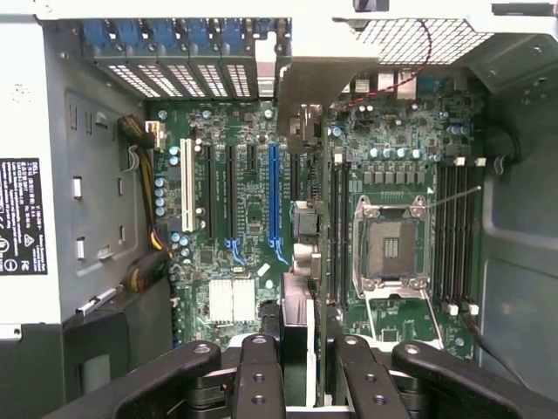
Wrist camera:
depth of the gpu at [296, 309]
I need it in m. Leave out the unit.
0.123
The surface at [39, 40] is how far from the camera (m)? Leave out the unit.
0.181
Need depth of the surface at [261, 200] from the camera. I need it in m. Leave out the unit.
0.333
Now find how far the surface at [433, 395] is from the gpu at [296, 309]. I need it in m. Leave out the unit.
0.049
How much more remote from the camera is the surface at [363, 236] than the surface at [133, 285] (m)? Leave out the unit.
0.071
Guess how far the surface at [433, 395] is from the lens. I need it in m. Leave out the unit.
0.095
